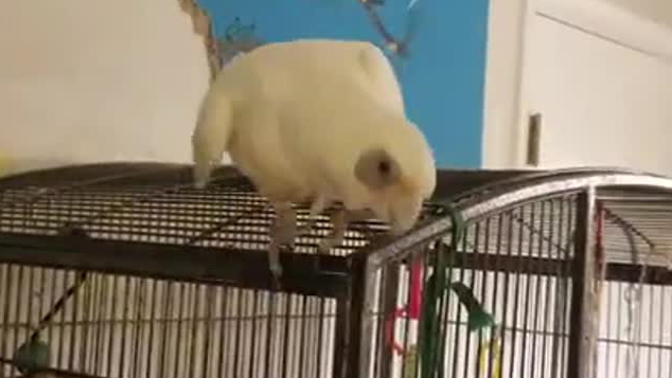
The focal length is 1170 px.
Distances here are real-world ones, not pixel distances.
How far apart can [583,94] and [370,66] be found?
1.57 m

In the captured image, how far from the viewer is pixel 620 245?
1536 millimetres

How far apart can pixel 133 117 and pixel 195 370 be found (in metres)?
0.31

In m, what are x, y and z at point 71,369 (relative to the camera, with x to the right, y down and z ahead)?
(-0.28, 0.19, 1.22)

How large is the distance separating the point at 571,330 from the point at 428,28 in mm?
923

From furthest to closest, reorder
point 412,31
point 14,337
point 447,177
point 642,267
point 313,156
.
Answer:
point 412,31, point 642,267, point 14,337, point 447,177, point 313,156

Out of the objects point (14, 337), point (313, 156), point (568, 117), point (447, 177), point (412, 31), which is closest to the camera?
point (313, 156)

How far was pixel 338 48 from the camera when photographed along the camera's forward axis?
827 millimetres

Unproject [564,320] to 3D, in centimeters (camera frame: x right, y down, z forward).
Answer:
(20, 12, 105)

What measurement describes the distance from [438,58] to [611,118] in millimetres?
685

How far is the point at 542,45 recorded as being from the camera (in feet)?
7.05

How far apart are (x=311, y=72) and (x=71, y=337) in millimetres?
545

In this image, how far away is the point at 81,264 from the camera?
100 cm

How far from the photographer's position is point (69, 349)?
124cm

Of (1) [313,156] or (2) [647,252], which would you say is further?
(2) [647,252]

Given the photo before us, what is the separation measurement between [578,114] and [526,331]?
1258 mm

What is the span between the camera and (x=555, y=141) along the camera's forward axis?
221 cm

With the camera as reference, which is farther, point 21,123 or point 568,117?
point 568,117

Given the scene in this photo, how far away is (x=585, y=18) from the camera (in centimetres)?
227

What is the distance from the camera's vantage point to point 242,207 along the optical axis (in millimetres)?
1092

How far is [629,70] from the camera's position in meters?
2.48

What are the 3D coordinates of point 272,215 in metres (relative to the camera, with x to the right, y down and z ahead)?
(-0.05, 0.02, 0.97)

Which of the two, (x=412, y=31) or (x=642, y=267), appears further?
(x=412, y=31)
